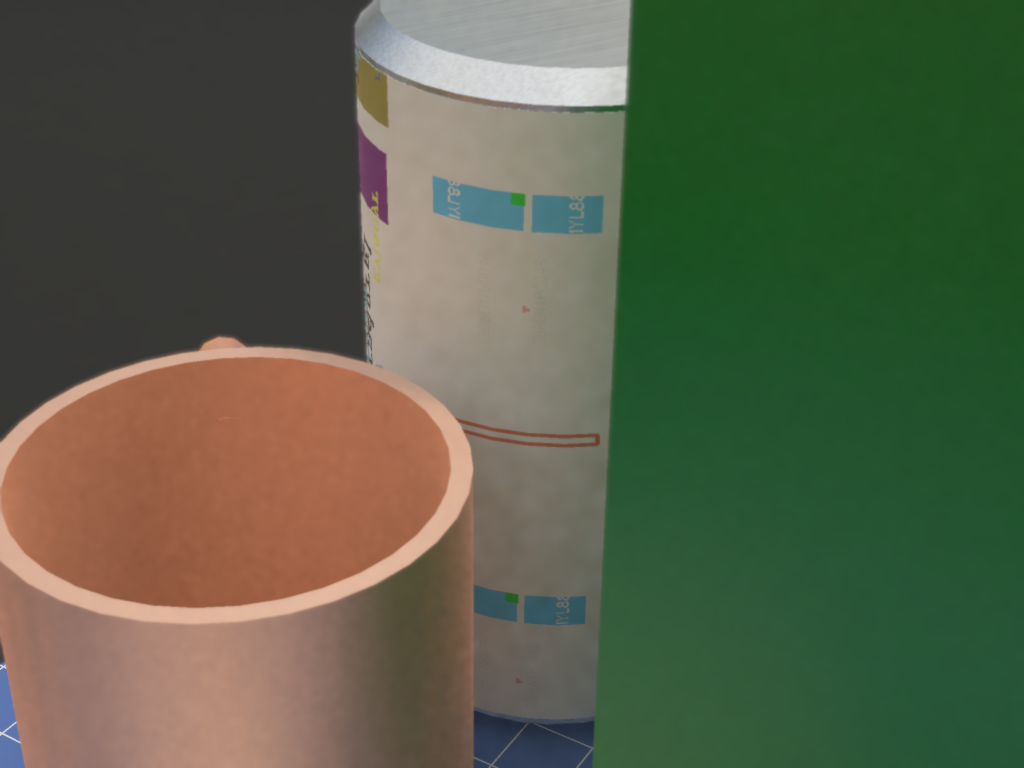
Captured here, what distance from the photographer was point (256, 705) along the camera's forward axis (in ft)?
0.674

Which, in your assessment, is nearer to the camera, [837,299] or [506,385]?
[837,299]

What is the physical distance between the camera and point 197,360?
25.1 cm

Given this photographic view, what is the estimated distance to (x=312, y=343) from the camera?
2.246 metres

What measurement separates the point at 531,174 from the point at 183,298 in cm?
216.9

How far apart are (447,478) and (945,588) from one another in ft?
0.293

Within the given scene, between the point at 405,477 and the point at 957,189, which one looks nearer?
the point at 957,189

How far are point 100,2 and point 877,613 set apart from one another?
3511 mm

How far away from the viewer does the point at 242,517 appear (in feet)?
0.876

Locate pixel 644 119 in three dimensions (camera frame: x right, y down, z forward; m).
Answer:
(0.012, -0.024, 0.151)

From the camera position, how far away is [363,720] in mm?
214

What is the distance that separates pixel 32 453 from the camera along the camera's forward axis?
0.234 meters

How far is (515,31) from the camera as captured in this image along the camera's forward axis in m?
0.244

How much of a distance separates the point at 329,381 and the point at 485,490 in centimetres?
3.3

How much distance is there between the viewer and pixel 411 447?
0.247 m

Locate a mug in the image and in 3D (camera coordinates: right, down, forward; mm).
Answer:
(239, 527), at (-44, 23, 268)

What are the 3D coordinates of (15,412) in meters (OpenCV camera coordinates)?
(-0.624, 0.036, 2.088)

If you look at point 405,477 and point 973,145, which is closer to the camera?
point 973,145
